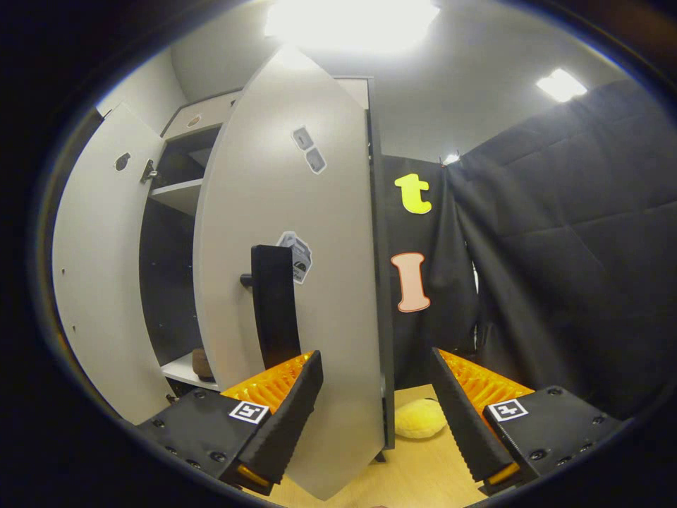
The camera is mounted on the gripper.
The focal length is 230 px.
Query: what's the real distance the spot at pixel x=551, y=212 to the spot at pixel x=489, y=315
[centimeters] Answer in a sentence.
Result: Between the spot at pixel x=551, y=212 and the spot at pixel x=489, y=315, the distance is 65.3 cm.
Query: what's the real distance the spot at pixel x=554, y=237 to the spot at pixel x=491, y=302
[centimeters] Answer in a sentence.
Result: Between the spot at pixel x=554, y=237 and the spot at pixel x=491, y=302, the distance is 50.2 cm.
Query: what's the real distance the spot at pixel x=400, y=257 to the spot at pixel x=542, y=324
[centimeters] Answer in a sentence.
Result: Between the spot at pixel x=400, y=257 and the spot at pixel x=542, y=324, the distance is 89.2 cm.
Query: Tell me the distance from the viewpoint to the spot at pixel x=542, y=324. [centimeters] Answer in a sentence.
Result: The camera is separated from the spot at pixel x=542, y=324 by 61.1 cm.
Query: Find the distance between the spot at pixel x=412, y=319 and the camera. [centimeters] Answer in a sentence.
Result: Along the camera's viewing axis, the spot at pixel x=412, y=319 is 120.9 cm out.
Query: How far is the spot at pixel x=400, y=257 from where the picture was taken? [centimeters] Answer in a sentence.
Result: The spot at pixel x=400, y=257 appears at a camera distance of 130.3 cm.
